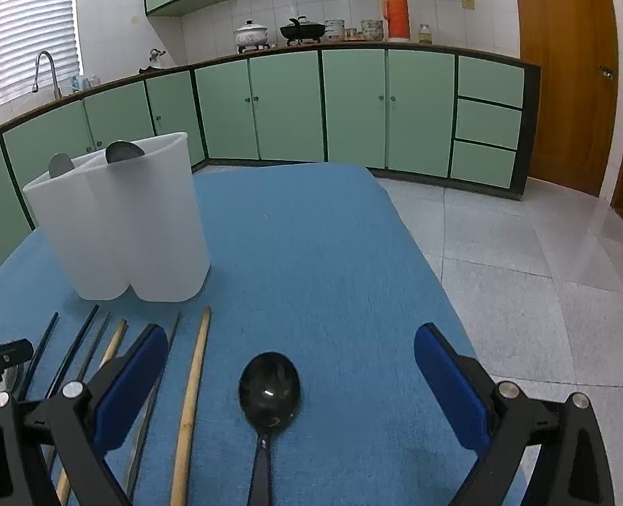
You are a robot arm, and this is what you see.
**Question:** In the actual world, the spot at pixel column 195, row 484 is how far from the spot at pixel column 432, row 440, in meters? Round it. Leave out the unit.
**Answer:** 0.13

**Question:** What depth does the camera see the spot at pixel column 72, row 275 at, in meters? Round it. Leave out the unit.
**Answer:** 0.21

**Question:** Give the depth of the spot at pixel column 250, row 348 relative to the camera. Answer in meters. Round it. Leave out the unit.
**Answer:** 0.19

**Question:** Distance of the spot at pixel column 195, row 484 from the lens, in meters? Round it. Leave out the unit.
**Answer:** 0.11

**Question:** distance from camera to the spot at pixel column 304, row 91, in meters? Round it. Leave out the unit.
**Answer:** 1.54

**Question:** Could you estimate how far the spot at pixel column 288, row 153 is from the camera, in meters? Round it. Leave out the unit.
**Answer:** 1.82

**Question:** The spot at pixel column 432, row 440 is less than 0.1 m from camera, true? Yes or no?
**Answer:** No

